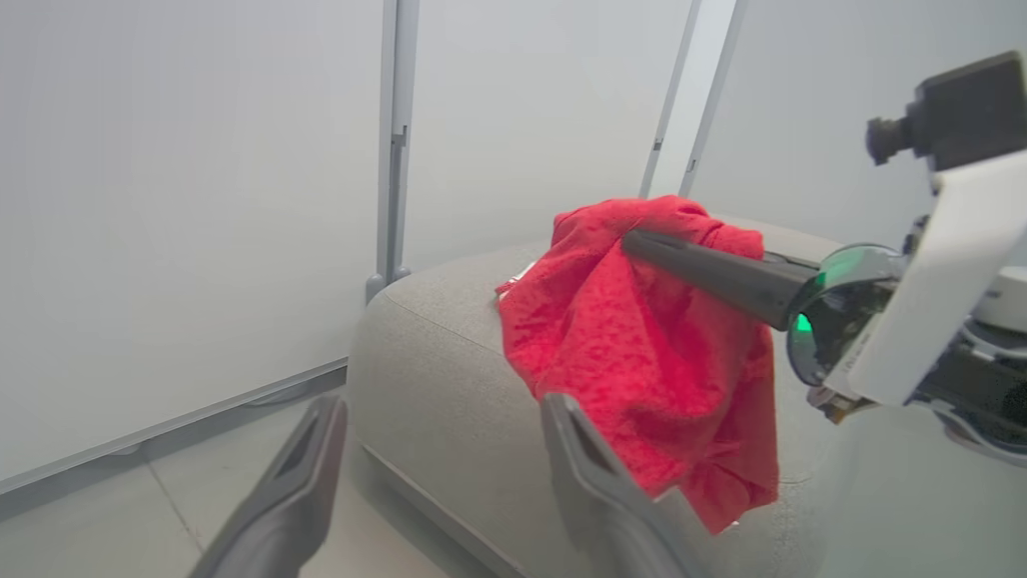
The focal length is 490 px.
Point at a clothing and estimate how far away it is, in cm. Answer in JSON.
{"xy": [622, 339], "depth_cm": 22.3}
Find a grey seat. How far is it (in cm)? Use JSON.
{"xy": [445, 414], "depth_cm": 53.8}
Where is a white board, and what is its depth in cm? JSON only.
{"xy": [94, 151], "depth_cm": 53.9}
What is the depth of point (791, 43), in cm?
114.6
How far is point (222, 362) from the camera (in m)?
0.780
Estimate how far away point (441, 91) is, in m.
0.866
